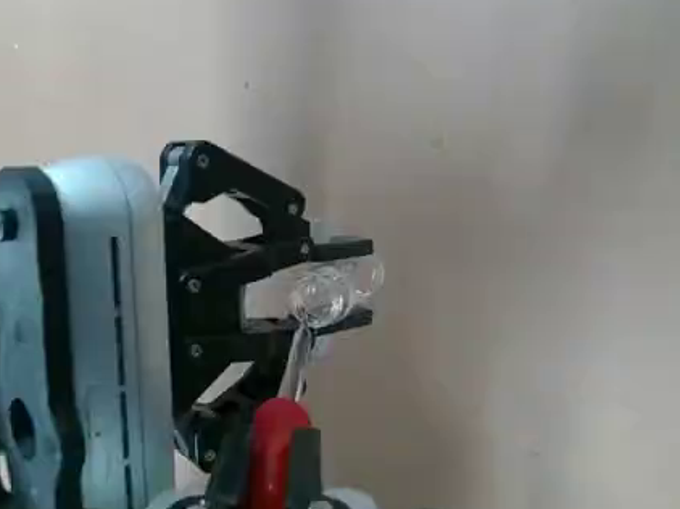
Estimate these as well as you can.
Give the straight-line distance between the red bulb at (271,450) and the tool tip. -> 0.6 inches.
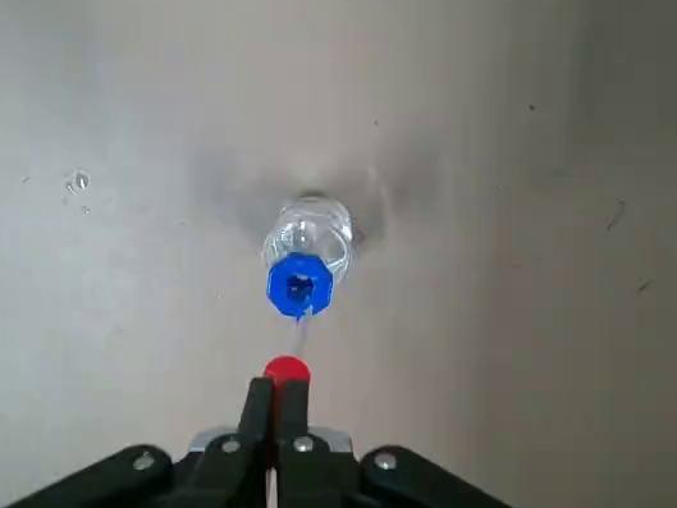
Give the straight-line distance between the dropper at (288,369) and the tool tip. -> 0.4 inches.
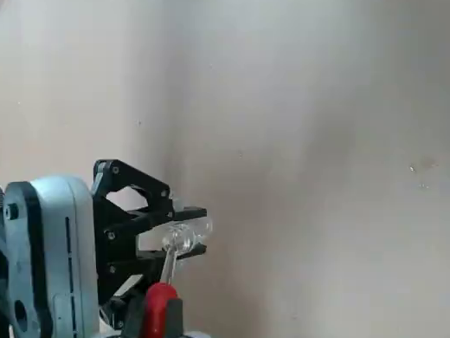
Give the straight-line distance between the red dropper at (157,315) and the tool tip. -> 0.6 inches.
